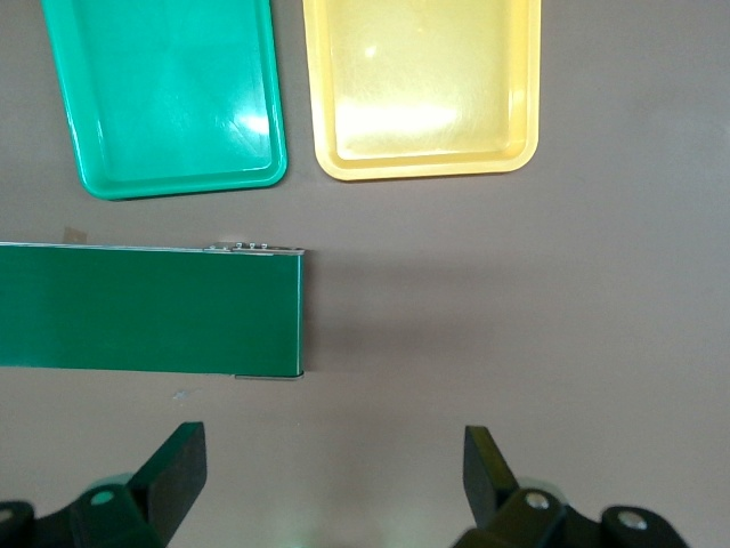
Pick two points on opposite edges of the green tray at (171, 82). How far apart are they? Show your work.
Physical size: about 24.9 cm
Edges: (64, 101), (277, 83)
Size in the image = sqrt((277 - 64)^2 + (101 - 83)^2) = 214 px
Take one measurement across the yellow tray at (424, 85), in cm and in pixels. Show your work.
Physical size: about 26.3 cm
Edges: (311, 90), (537, 90)
Size in the image = 537 - 311 = 226 px
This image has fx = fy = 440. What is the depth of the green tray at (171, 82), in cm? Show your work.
Depth = focal length * physical size / size in the image = 440 * 24.9 / 214 = 51.2 cm
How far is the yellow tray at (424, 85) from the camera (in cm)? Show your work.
Depth = focal length * physical size / size in the image = 440 * 26.3 / 226 = 51.2 cm
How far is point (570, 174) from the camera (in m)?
0.549
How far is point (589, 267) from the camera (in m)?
0.573
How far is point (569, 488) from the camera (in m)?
0.640
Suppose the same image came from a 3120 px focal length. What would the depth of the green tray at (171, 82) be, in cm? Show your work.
Depth = focal length * physical size / size in the image = 3120 * 24.9 / 214 = 363.0 cm
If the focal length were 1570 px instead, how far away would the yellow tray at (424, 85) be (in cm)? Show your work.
Depth = focal length * physical size / size in the image = 1570 * 26.3 / 226 = 182.7 cm
